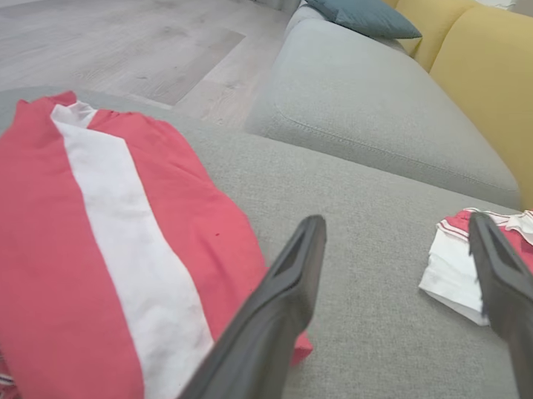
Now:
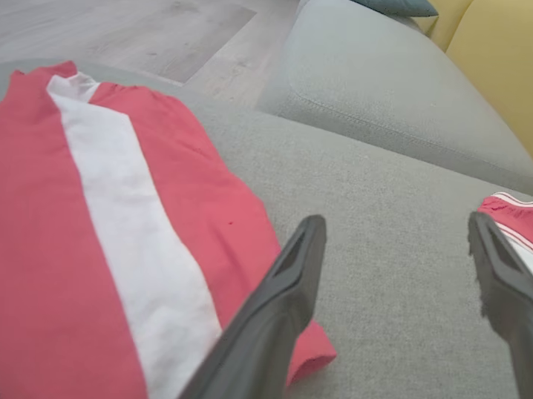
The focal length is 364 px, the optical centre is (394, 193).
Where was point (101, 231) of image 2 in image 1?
[101, 242]
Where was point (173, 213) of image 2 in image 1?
[165, 226]
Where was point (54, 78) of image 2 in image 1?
[57, 107]
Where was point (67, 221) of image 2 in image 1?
[72, 233]
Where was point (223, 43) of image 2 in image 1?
[212, 66]
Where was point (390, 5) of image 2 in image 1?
[375, 28]
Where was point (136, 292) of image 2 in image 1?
[133, 294]
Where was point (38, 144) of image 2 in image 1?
[43, 166]
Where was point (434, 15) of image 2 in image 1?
[418, 36]
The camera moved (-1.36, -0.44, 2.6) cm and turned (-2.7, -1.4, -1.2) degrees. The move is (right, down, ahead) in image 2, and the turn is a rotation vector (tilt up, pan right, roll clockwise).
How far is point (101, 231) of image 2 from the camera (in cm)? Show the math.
Match in image 1: (101, 242)
Lens distortion: too large to triangulate
Depth by eye: about 16.5 cm
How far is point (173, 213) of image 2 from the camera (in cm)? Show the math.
Match in image 1: (165, 226)
Lens distortion: small
Without the rotation = (165, 226) rotated by (2.7, 1.4, 1.2) degrees = (177, 204)
Shift in y = 204 - 213 = -9 px, too small to triangulate
Depth by eye: about 19.8 cm
